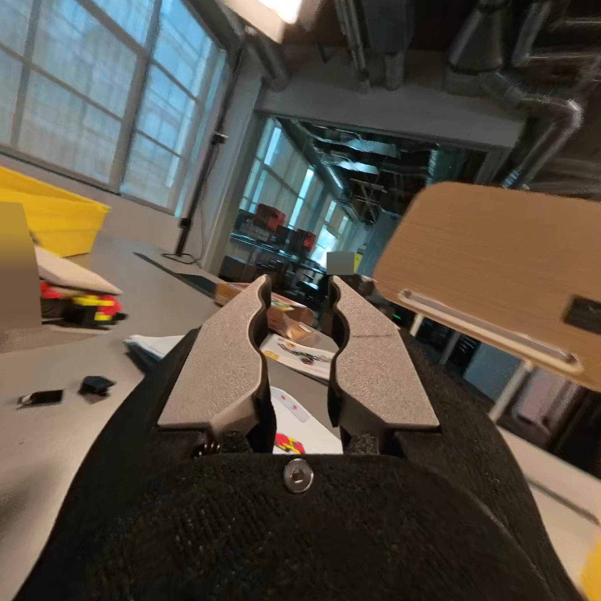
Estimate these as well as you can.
[request] Tell me the distance from the camera to the wooden book stand near (494, 266). Report lengths in inches. Answer in a sentence.
[reply] From the viewpoint of this photo, the wooden book stand near (494, 266) is 14.5 in away.
[request] Depth to the leaflet near (299, 354), please. Report lengths in inches. Answer in a sentence.
[reply] From the lens, the leaflet near (299, 354) is about 16.8 in away.
[request] What's the z-distance of the spot at pixel (133, 42) from the camera? Report lengths in inches. Answer in a sentence.
[reply] Measured from the camera, the spot at pixel (133, 42) is 92.3 in away.
[request] Looking at this photo, is the yellow bin near (52, 221) or the instruction booklet near (292, 419) farther from where the picture was taken? Answer in a sentence.
[reply] For the yellow bin near (52, 221) versus the instruction booklet near (292, 419), the deeper object is the yellow bin.
[request] Please estimate how far the instruction booklet near (292, 419) lies from the leaflet near (299, 354). Report lengths in inches. Answer in a sentence.
[reply] From the instruction booklet near (292, 419) to the leaflet near (299, 354) it is 6.8 in.
